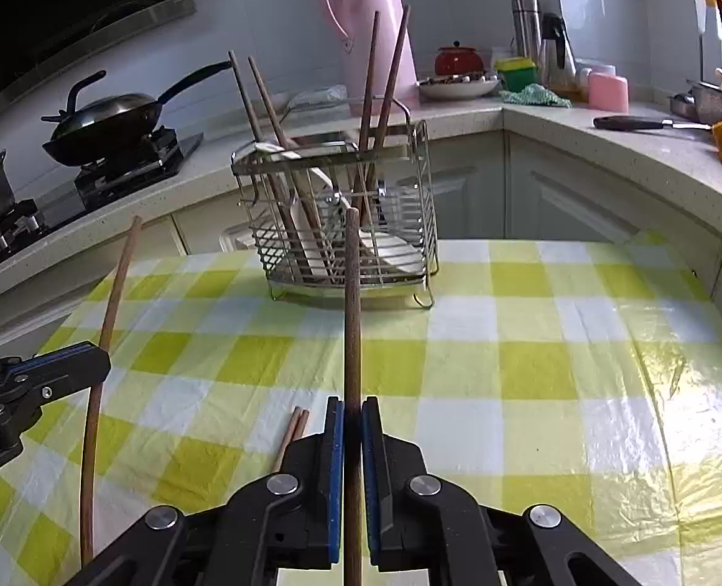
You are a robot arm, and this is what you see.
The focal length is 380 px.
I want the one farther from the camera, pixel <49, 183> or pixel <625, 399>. pixel <49, 183>
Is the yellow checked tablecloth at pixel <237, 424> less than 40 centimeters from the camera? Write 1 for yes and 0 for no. 1
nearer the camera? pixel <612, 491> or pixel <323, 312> pixel <612, 491>
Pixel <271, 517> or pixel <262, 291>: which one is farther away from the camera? pixel <262, 291>
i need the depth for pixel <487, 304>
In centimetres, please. about 33 centimeters
